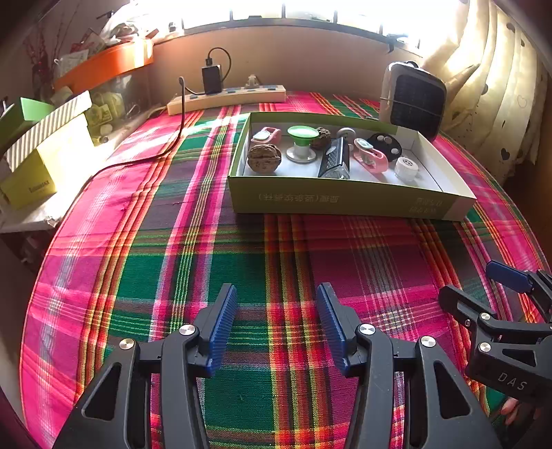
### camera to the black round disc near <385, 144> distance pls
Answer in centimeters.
About 22.2 cm.

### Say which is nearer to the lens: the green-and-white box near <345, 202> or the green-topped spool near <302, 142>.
The green-and-white box.

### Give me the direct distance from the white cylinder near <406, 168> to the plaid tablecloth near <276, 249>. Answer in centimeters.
About 17.0 cm.

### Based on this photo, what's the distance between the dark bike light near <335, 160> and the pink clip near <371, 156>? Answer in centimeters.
About 5.8 cm.

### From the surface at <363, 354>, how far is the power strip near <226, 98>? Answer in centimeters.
About 45.8 cm.

